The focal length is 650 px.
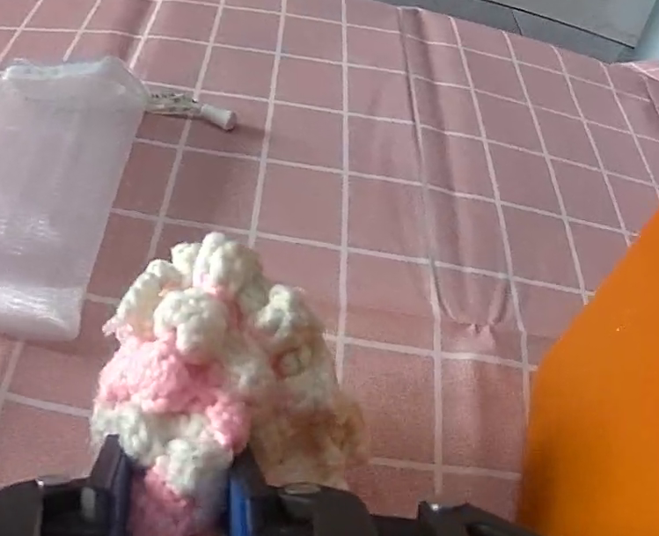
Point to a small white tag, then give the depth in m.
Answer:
(191, 106), 0.306 m

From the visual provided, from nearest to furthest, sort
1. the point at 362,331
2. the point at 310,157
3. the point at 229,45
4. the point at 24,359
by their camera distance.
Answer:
the point at 24,359, the point at 362,331, the point at 310,157, the point at 229,45

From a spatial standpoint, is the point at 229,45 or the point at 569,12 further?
the point at 569,12

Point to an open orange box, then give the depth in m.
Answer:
(648,413), 0.153 m

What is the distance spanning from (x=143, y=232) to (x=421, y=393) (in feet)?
0.41

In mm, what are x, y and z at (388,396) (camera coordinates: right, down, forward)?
(22, 45, 233)

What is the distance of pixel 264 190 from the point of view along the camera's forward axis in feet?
0.94

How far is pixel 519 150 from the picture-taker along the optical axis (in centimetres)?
34.2

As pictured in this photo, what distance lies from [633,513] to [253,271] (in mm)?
110

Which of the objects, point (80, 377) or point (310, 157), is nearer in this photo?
point (80, 377)

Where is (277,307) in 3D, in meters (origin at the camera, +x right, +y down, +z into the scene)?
(-0.011, 0.009, 0.144)

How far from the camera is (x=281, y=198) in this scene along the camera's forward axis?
284mm

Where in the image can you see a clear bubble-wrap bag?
[24,201]

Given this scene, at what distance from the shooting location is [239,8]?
1.255 ft

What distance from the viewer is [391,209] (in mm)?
293

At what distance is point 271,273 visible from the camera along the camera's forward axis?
25.7 centimetres

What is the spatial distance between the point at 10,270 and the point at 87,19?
201mm

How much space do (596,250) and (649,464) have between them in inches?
7.09

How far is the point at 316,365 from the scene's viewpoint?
14.8cm

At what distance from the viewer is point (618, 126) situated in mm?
384
